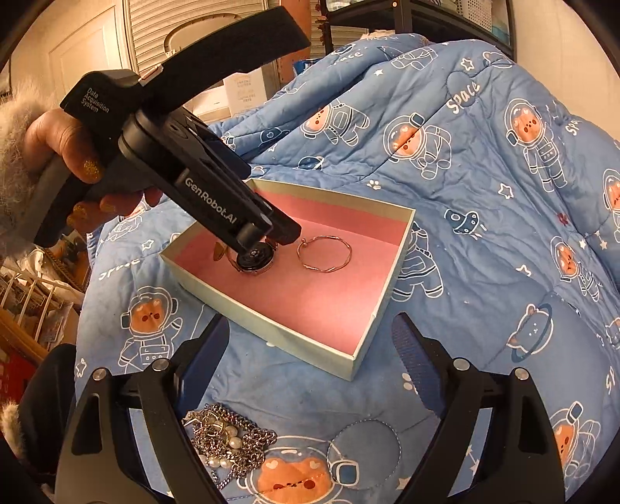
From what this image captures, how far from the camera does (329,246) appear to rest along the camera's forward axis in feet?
0.81

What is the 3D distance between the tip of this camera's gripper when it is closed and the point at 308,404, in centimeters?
7.0

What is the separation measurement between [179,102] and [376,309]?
5.94 inches

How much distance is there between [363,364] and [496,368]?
11.4 centimetres

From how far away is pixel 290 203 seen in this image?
0.914 ft

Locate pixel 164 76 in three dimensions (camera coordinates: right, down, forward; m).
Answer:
(-0.061, -0.073, 0.066)

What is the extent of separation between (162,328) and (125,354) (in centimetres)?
5.2

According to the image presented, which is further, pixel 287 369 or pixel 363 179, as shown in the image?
pixel 363 179

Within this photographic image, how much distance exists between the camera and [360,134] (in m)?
0.32

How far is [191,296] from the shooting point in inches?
8.43

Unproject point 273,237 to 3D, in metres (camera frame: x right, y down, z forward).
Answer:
(-0.023, -0.008, 0.149)

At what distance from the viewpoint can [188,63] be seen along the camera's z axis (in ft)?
0.22

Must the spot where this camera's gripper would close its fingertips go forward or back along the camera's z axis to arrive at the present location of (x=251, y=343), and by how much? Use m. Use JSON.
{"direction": "forward", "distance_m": 0.047}

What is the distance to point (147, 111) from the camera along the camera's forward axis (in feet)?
0.23

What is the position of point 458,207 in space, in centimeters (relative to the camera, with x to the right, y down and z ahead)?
(19.7, -5.7, 26.8)

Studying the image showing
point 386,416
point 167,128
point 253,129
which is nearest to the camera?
point 167,128

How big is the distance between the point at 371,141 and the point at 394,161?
0.05 m

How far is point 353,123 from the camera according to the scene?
315 mm

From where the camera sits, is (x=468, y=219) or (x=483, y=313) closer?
(x=483, y=313)

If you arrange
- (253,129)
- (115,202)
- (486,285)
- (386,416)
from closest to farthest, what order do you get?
(115,202)
(386,416)
(486,285)
(253,129)

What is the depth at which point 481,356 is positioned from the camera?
0.14 m

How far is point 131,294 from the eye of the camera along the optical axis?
0.21m

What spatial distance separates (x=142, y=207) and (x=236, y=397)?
0.36m

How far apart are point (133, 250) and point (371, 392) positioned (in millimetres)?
333

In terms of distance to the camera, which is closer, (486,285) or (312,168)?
(486,285)

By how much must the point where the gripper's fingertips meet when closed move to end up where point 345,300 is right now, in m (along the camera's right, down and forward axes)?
(0.030, 0.007, 0.071)

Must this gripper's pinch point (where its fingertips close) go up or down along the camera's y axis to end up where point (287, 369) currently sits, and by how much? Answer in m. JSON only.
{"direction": "down", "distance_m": 0.051}
